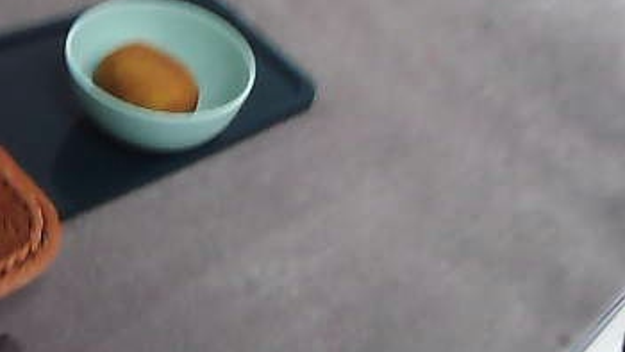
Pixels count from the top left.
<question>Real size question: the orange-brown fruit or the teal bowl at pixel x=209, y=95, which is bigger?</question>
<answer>teal bowl</answer>
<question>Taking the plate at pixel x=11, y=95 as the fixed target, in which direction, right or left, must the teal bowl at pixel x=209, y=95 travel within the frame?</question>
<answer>left</answer>
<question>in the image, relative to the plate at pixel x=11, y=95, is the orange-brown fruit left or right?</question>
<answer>right</answer>
